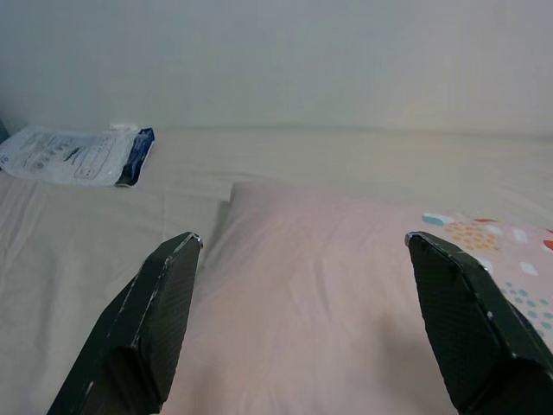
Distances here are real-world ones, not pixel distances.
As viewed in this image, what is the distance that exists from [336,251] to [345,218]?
52 millimetres

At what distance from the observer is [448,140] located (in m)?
0.880

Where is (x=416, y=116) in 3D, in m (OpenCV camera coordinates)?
(0.334, -0.223, 0.865)

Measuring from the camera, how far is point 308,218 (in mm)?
407

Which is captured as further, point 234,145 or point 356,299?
point 234,145

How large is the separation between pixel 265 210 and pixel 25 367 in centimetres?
37.1

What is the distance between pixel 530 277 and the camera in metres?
0.352

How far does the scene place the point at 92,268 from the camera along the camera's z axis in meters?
0.573

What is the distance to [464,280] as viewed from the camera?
0.079 meters

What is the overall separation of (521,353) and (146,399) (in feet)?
0.248

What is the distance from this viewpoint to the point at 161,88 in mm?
782

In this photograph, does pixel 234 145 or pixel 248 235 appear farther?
pixel 234 145

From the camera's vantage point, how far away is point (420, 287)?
0.341 ft

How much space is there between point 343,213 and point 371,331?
0.145 m

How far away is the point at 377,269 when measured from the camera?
0.352m

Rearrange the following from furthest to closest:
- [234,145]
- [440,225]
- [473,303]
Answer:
[234,145] → [440,225] → [473,303]

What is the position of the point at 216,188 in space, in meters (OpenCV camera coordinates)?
(-0.127, -0.037, 0.711)

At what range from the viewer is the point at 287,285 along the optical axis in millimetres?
344

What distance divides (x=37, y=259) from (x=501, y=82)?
102.1 centimetres

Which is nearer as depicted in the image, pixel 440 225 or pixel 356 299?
pixel 356 299

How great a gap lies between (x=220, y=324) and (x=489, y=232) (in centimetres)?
31.2

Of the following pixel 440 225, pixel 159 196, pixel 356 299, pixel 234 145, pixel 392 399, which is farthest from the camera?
pixel 234 145

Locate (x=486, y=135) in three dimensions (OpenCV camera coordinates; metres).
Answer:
(0.535, -0.187, 0.913)
